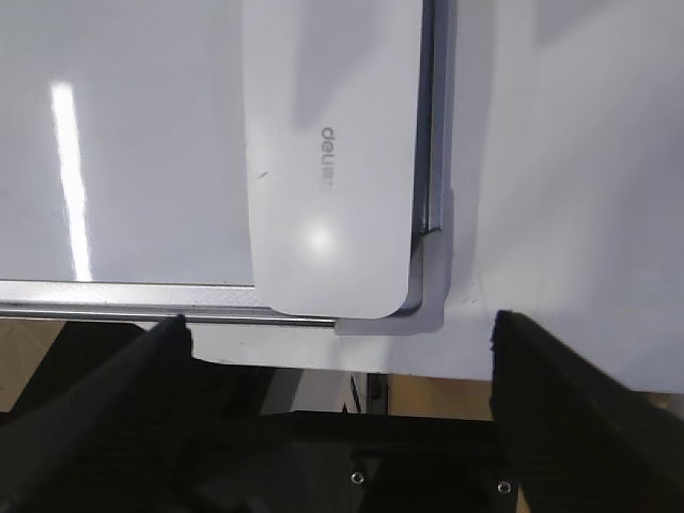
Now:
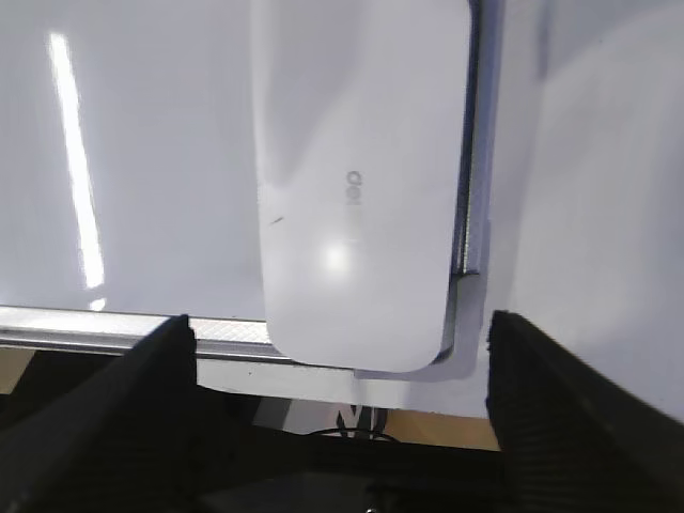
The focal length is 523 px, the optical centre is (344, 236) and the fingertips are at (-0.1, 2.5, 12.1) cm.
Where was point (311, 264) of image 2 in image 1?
[292, 222]
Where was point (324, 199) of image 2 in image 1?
[302, 155]
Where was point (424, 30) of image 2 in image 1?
out of view
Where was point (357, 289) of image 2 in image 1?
[333, 243]
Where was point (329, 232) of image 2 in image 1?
[308, 191]
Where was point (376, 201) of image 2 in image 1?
[347, 154]
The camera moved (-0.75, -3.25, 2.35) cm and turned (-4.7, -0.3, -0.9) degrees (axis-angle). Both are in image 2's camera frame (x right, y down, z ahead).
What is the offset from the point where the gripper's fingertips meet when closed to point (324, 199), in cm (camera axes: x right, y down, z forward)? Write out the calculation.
In image 1: (302, 155)
Lens distortion: small
With the camera's turn undone = (302, 155) rotated by (4.7, 0.3, 0.9) degrees = (306, 110)
Shift in y = 110 - 199 = -89 px
Pixels from centre = 110 - 236 = -126 px
Depth = (focal length × move down - pixels from centre × move ahead) / shift = (523 × (-3.25) - (-126) × 2.35) / (-89) = (-1699.75 - (-296.1)) / (-89) = -1403.65 / (-89) = 15.8 cm
Right of the camera = (x - centre x) × depth / focal length = (324 - 344) × 15.8 / 523 = -0.6 cm
Down from the camera = (y - centre y) × depth / focal length = (199 - 236) × 15.8 / 523 = -1.1 cm
From the fingertips = (right, down, depth) - fingertips = (-0.6, -1.1, 15.8) - (-0.1, 2.5, 12.1) = (-0.5, -3.6, 3.7) cm
Between the fingers? no
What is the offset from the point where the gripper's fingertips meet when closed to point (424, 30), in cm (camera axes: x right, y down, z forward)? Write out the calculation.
In image 1: out of view, so can't triangulate
Estimated depth ≈ 14.4 cm
Right of the camera = (x - centre x) × depth / focal length = (424 - 344) × 14.4 / 523 = 2.2 cm
Down from the camera = (y - centre y) × depth / focal length = (30 - 236) × 14.4 / 523 = -5.7 cm
From the fingertips = (right, down, depth) - fingertips = (2.2, -5.7, 14.4) - (-0.1, 2.5, 12.1) = (2.3, -8.2, 2.3) cm
Between the fingers? no
